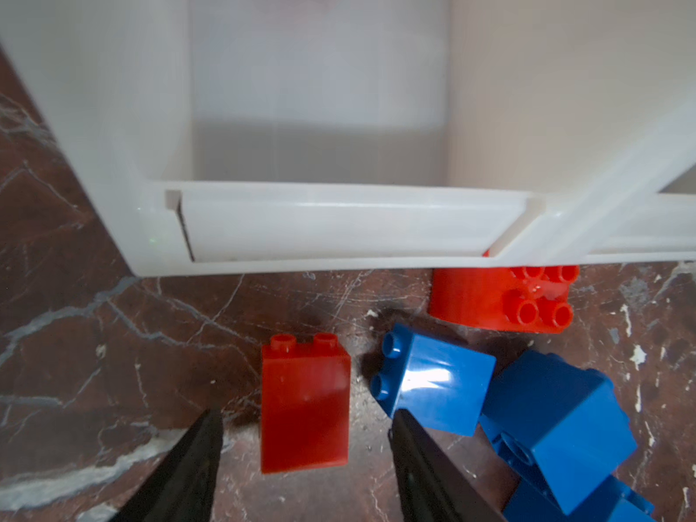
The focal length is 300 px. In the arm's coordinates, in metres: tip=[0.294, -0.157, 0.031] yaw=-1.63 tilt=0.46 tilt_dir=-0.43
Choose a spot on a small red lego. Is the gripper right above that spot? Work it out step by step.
Small red lego: pixel (305, 388)
Going straight down, the gripper lands at: (298, 410)
Offset right in the picture ≈ 0.003 m
Offset up in the picture ≈ 0.007 m
Picture right, in the arm's axes = (cos(yaw), sin(yaw)) = (cos(-1.63), sin(-1.63)) = (-0.059, -0.998)
Picture up, in the arm's axes = (-sin(yaw), cos(yaw)) = (0.998, -0.059)
Move = offset right × picture right + offset up × picture up = 0.003 × (-0.059, -0.998) + 0.007 × (0.998, -0.059) = (0.007, -0.003) m
New position = tip + move = (0.294, -0.157) + (0.007, -0.003) = (0.301, -0.160) m
Distance to move = √(0.007² + (-0.003)²) = 0.008 m
Lined up (within 0.02 m)? 0.008 < 0.02, so yes
